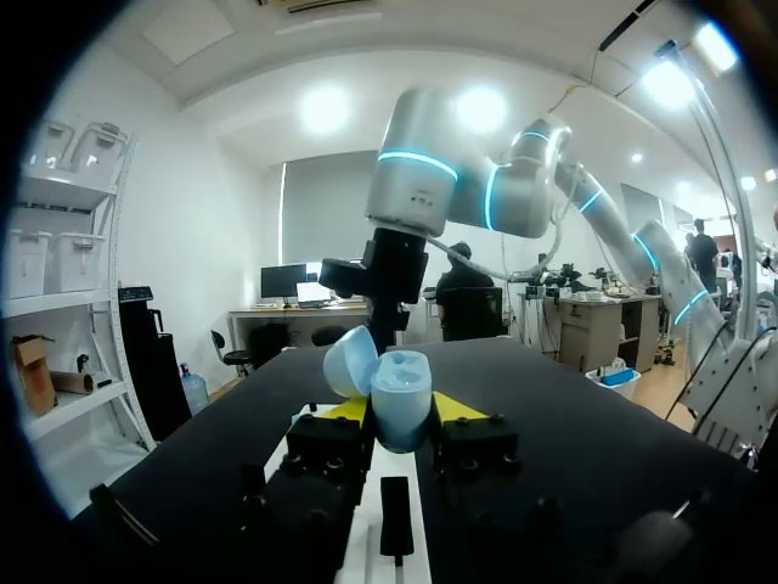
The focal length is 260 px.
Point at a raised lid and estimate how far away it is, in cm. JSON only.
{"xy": [349, 361], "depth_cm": 10.8}
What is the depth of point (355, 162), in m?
2.658
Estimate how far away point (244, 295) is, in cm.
240.6
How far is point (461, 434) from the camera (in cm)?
7.7
